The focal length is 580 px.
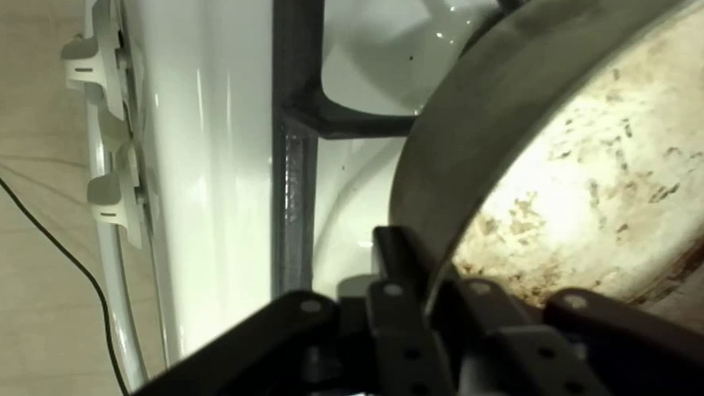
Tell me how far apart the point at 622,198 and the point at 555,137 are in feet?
0.12

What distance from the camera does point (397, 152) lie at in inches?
10.96

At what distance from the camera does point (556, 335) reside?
0.11 m

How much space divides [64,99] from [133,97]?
104.0cm

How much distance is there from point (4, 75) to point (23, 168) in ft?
0.69

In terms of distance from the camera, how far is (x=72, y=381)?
5.108 feet

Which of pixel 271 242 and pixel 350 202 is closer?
pixel 271 242

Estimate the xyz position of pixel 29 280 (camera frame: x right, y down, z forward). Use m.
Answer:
(-0.779, 0.199, 1.348)

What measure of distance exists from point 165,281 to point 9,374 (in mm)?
1533

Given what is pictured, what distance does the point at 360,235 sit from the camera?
0.966 feet

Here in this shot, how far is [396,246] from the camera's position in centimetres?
15.2

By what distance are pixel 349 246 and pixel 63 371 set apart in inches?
60.10

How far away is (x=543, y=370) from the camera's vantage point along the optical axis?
0.10 metres

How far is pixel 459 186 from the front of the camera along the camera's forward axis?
0.14 metres

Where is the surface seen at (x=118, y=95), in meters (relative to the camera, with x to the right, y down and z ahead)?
(-0.105, -0.046, 0.254)

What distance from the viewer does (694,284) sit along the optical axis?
21.8cm

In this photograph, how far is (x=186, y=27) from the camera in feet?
0.66

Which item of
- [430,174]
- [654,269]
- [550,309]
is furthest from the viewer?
[654,269]

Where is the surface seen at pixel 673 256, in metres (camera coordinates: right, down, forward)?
(0.113, 0.021, 0.217)

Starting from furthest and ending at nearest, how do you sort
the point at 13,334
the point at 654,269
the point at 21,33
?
the point at 13,334 → the point at 21,33 → the point at 654,269

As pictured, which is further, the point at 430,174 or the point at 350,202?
the point at 350,202

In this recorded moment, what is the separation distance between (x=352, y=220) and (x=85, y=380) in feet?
5.11

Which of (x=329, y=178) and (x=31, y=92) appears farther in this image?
(x=31, y=92)
